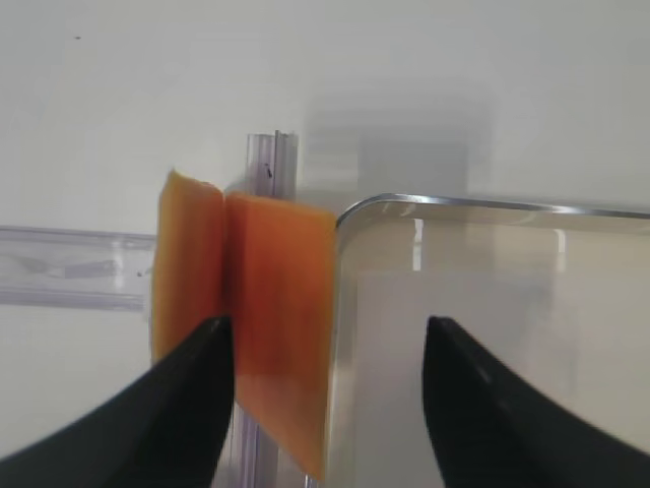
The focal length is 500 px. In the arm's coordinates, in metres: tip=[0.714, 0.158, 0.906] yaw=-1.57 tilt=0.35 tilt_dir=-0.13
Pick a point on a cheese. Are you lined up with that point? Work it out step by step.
Cheese: pixel (274, 315)
Spot straight below the gripper: (324, 312)
Error right in the image ≈ -0.016 m
Error up in the image ≈ -0.006 m
Image right, in the arm's axes = (cos(yaw), sin(yaw)) = (cos(-1.57), sin(-1.57)) = (0.001, -1.000)
Image up, in the arm's axes = (-sin(yaw), cos(yaw)) = (1.000, 0.001)
Move = error right * image right + error up * image up = -0.016 * (0.001, -1.000) + (-0.006) * (1.000, 0.001) = (-0.006, 0.016) m
Target = tip + move = (0.714, 0.158) + (-0.006, 0.016) = (0.708, 0.174) m
Distance to move = sqrt((-0.006)^2 + 0.016^2) = 0.017 m
Lined up (within 0.02 m)? 0.017 < 0.02, so yes
